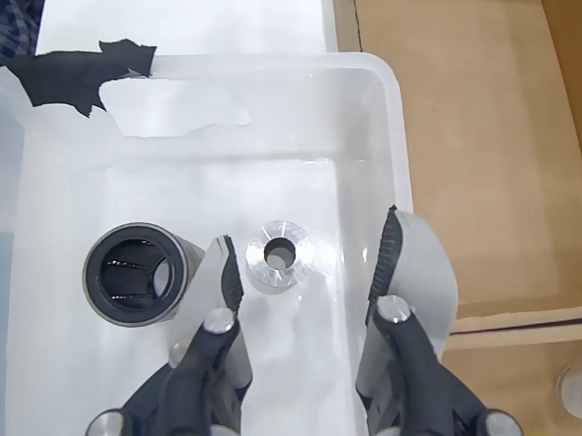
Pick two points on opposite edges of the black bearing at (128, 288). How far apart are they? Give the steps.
Real size ≈ 5.1 cm
Edges: (111, 323), (160, 227)
Size in pixels = √((160 − 111)² + (323 − 227)²) = 108 px
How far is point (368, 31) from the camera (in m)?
0.27
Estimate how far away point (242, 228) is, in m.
0.24
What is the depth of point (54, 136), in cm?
18.0
